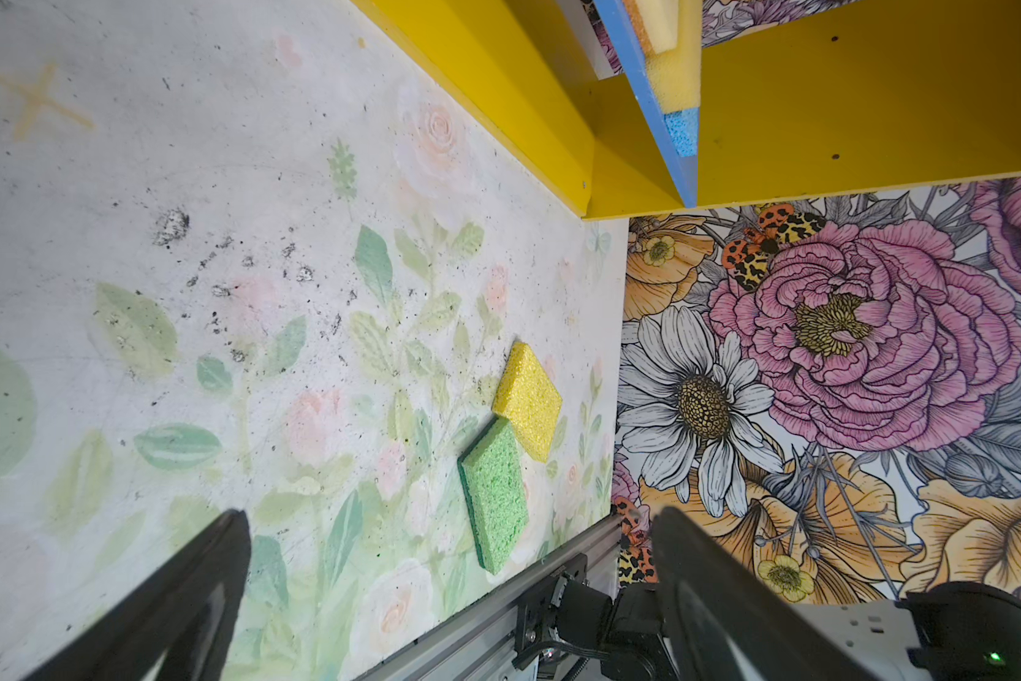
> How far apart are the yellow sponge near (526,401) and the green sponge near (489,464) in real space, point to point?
roughly 8.4 cm
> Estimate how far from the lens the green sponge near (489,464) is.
roughly 37.4 cm
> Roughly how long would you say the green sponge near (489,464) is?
roughly 12.0 cm
